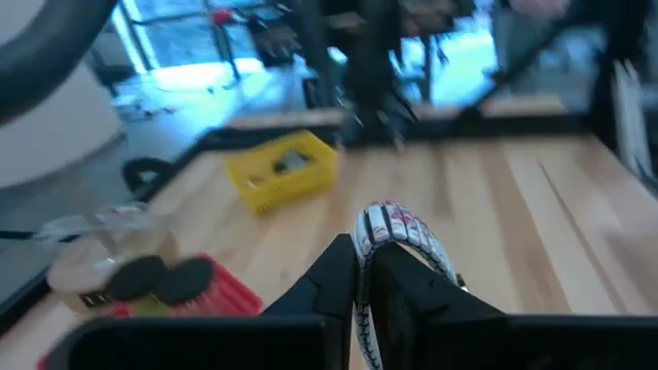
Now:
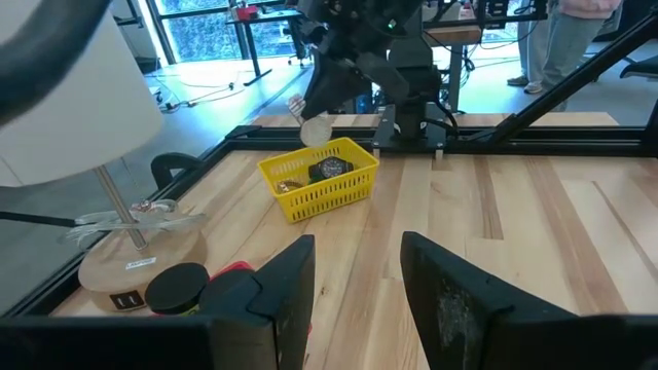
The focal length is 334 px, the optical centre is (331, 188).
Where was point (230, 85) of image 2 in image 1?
[209, 89]
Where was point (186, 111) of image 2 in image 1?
[164, 117]
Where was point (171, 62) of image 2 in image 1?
[148, 68]
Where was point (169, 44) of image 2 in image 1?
[144, 51]
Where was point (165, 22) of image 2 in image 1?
[139, 28]
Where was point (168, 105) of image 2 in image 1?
[146, 112]
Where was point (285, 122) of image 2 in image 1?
[258, 123]
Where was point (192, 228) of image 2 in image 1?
[160, 227]
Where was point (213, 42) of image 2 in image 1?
[191, 46]
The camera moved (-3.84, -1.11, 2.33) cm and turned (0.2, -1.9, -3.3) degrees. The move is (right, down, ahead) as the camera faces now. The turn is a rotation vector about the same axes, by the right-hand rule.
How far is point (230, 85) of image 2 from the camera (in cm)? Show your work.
Same point in image 1: (209, 89)
Lens distortion: small
With the camera's turn undone = (209, 89) rotated by (-0.2, 1.9, 3.3) degrees = (227, 85)
Shift in x = 227 − 230 = -3 px, too small to triangulate
Depth by eye ≈ 416.1 cm
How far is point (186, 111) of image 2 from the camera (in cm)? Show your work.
Same point in image 1: (164, 117)
Lens distortion: small
With the camera's turn undone = (164, 117) rotated by (-0.2, 1.9, 3.3) degrees = (182, 110)
Shift in x = 182 − 186 = -4 px, too small to triangulate
Depth by eye ≈ 375.2 cm
